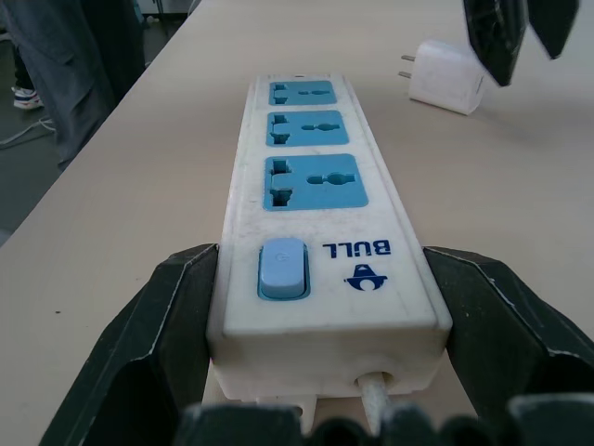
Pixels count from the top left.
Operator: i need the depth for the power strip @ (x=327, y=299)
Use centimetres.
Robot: Looks like 8.1 cm.
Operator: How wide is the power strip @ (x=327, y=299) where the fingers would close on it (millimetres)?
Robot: I'd say 54 mm.
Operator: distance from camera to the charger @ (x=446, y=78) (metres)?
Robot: Looks like 0.235 m.
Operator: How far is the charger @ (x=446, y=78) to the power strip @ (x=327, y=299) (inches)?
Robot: I get 8.3 in.
